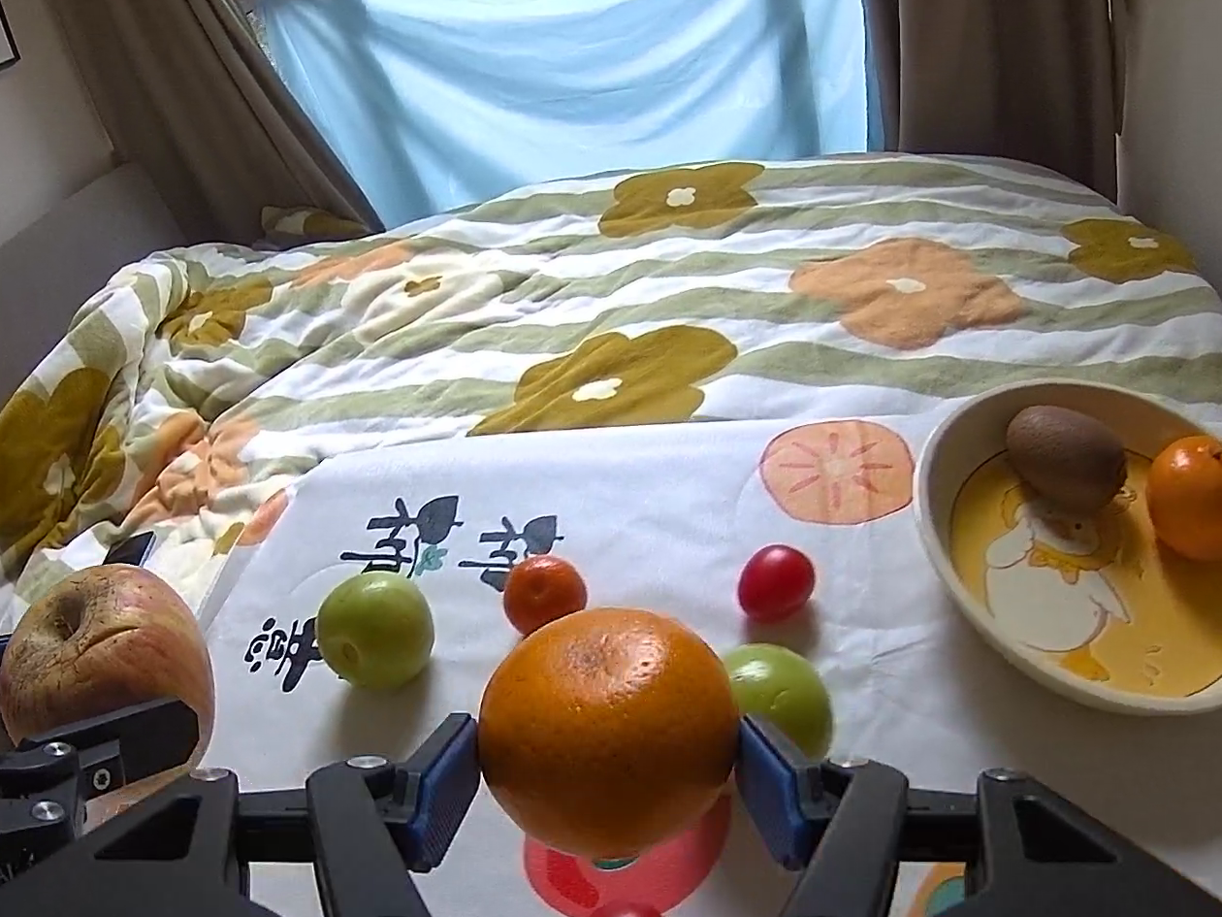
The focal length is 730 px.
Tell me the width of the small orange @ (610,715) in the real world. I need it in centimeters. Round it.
5

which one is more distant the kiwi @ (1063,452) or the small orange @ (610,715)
kiwi

